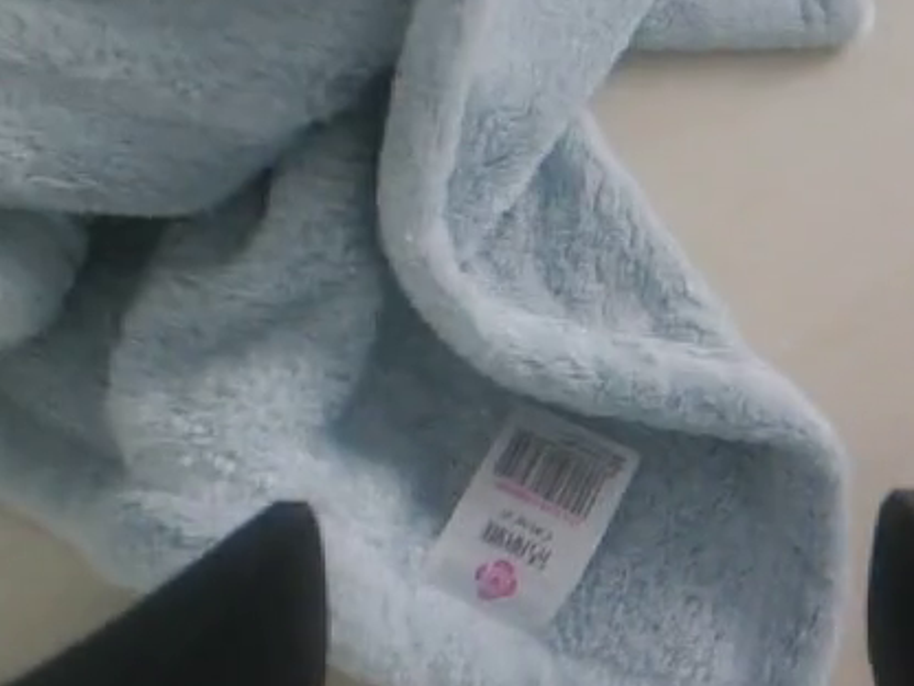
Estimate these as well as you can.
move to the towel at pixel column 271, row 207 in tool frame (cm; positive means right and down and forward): -6.6, -2.1, 10.5
